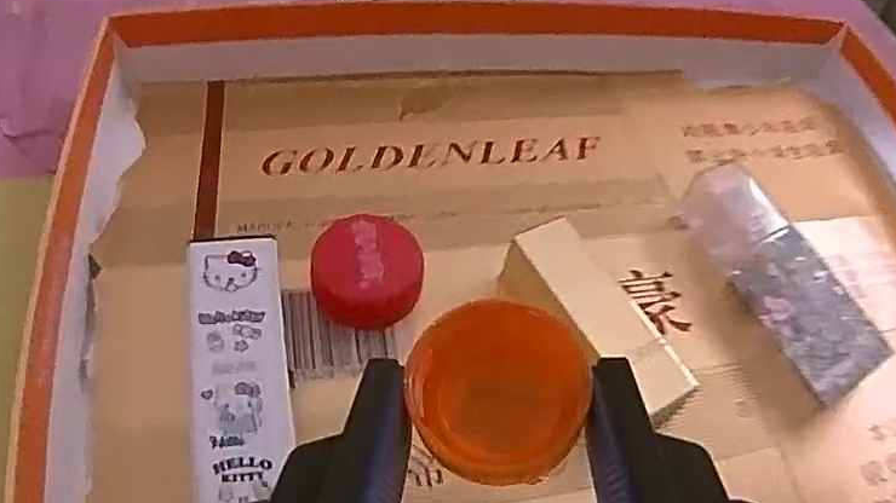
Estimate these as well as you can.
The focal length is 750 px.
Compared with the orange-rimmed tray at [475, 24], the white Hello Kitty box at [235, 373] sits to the left in the photo.
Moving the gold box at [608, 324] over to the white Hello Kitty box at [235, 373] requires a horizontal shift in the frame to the left.
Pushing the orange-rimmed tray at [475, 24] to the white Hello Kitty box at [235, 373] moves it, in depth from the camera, closer
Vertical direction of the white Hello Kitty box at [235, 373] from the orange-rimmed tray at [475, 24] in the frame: down
